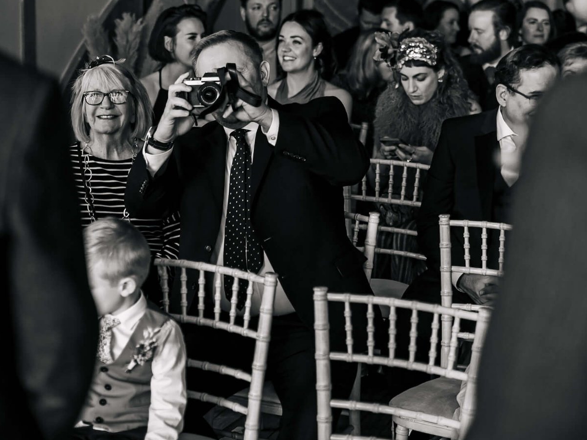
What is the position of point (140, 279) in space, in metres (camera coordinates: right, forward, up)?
(-0.33, 2.13, -0.12)

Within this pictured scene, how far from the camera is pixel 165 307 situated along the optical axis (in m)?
2.51

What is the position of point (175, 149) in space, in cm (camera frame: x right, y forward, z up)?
(-32, 270, 19)

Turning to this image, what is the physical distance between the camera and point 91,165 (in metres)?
2.92

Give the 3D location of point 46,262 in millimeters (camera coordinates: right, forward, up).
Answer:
(-265, 1075, -46)

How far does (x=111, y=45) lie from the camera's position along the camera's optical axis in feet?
18.1

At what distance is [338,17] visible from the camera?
721 centimetres

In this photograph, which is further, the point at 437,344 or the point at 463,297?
the point at 463,297

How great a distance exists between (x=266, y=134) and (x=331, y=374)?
70 centimetres

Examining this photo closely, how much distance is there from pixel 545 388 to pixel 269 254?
1.90 meters

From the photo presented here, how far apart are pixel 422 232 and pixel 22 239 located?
2.40 m

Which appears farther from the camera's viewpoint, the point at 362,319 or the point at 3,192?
the point at 362,319

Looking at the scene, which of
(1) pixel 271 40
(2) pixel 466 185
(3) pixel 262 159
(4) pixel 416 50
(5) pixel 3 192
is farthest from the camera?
(1) pixel 271 40

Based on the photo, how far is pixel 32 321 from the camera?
111 cm

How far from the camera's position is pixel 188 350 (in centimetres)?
259

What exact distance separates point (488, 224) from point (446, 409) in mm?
621

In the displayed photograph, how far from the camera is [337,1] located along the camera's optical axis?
721 centimetres

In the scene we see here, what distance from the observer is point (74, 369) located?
1.14 meters

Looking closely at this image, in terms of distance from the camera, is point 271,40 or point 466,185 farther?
point 271,40

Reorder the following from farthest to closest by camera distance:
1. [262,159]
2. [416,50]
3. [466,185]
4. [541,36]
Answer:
1. [541,36]
2. [416,50]
3. [466,185]
4. [262,159]

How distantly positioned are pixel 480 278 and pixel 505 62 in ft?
3.09

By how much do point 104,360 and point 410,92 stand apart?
217 centimetres

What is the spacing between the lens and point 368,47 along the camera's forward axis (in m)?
5.14
